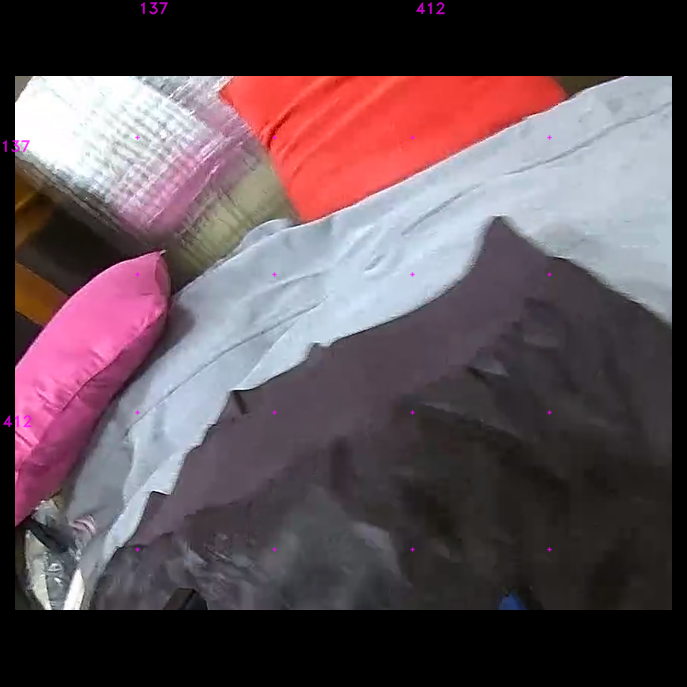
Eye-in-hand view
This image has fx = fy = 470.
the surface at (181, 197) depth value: 33.3 in
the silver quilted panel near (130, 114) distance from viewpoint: 28.0 in
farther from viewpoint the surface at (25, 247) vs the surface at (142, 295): The surface at (25, 247)
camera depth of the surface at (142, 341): 18.9 in
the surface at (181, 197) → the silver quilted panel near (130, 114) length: 8.1 in
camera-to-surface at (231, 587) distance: 8.0 in
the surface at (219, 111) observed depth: 28.6 in
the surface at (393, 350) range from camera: 11.4 in
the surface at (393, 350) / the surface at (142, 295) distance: 13.9 in
